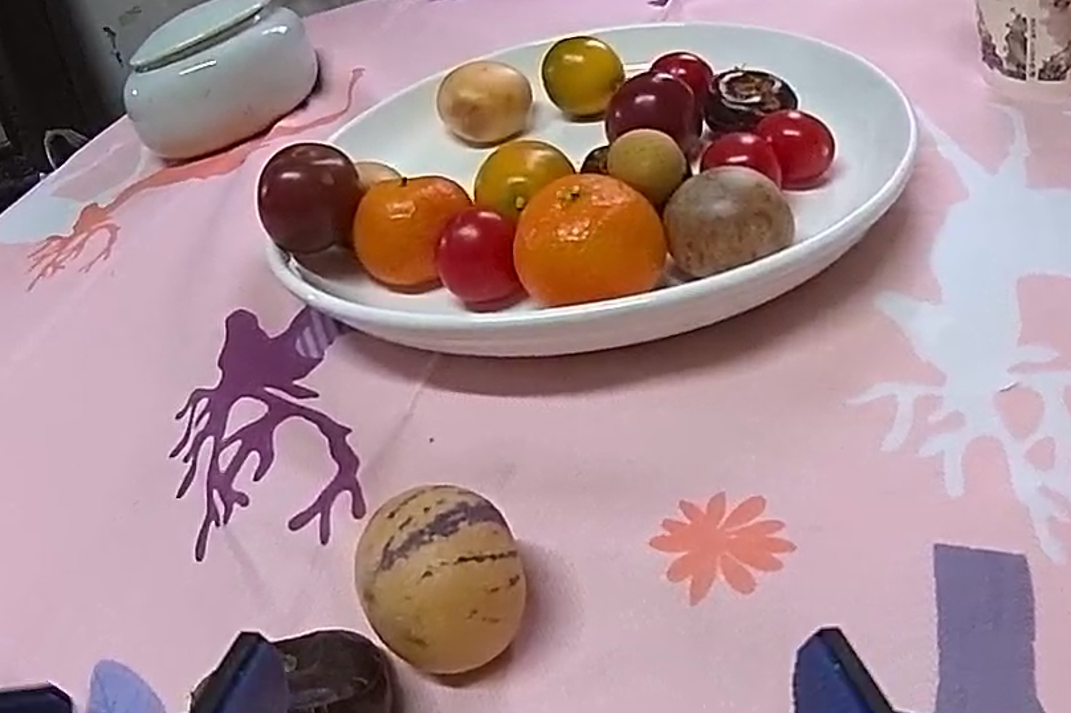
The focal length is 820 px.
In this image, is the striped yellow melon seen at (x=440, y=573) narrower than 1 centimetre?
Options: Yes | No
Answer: No
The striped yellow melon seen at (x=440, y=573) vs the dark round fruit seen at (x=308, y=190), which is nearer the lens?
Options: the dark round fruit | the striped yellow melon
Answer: the striped yellow melon
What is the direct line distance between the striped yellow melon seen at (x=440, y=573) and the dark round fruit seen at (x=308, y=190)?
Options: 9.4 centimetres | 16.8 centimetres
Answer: 16.8 centimetres
